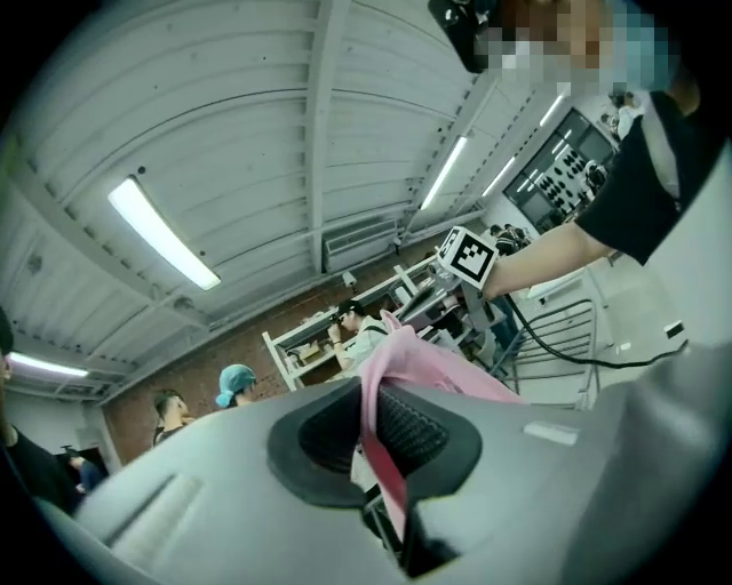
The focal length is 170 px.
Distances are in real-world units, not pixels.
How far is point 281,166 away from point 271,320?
2074 millimetres

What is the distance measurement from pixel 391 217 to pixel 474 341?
2409mm

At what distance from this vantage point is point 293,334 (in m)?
1.84

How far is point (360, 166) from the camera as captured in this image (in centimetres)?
167.1

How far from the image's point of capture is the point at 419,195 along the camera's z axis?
264.5cm

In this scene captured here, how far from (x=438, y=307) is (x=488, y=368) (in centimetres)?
168.3

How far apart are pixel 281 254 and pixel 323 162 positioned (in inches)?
53.59

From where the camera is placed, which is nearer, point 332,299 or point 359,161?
point 359,161

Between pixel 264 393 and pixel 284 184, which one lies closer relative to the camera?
pixel 284 184

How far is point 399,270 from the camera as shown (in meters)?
2.48

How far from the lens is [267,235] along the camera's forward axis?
1754mm

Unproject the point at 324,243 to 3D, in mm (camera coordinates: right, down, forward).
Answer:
(-566, -671, 2270)

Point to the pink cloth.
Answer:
(423, 360)

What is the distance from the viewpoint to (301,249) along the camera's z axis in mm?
2339

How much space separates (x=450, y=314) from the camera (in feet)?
0.94

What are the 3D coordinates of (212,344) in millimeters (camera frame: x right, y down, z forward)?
(-2334, 786, 2055)

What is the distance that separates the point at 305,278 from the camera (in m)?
2.75

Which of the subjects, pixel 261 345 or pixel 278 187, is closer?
pixel 278 187
